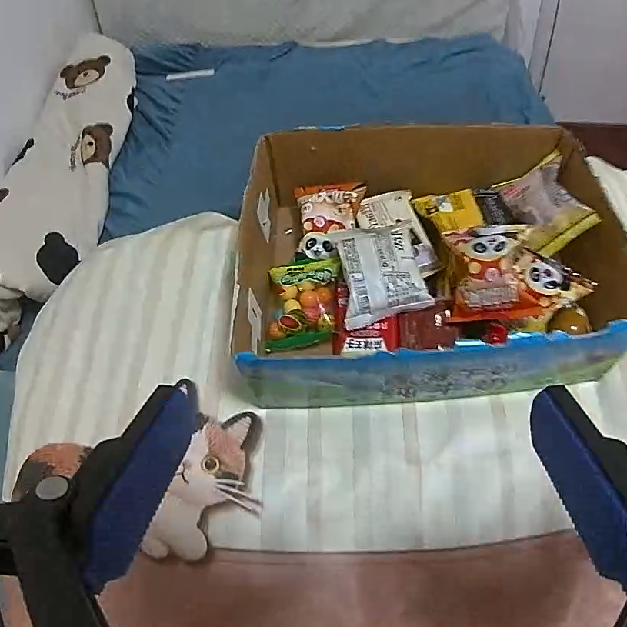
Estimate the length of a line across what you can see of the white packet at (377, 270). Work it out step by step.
True size ≈ 8.5 cm
Endpoints: (364, 229), (391, 315)
Size in pixels = √((391 − 364)² + (315 − 229)²) = 90 px
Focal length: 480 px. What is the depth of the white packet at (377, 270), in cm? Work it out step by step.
Depth = focal length × true size / size in pixels = 480 × 8.5 / 90 = 45.3 cm
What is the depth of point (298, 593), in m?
0.299
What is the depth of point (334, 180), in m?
0.500
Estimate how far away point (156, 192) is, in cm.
107.0
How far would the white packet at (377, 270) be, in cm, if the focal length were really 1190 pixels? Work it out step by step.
Depth = focal length × true size / size in pixels = 1190 × 8.5 / 90 = 112.4 cm
